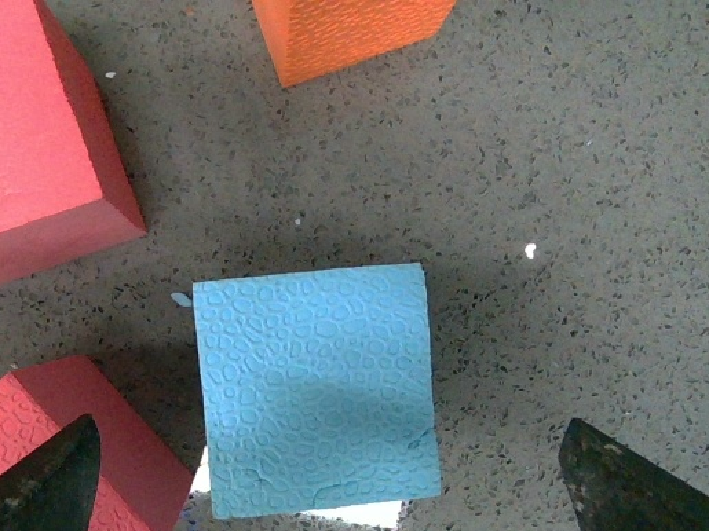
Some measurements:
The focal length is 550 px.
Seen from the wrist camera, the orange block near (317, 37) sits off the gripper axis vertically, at 6.3 centimeters up.
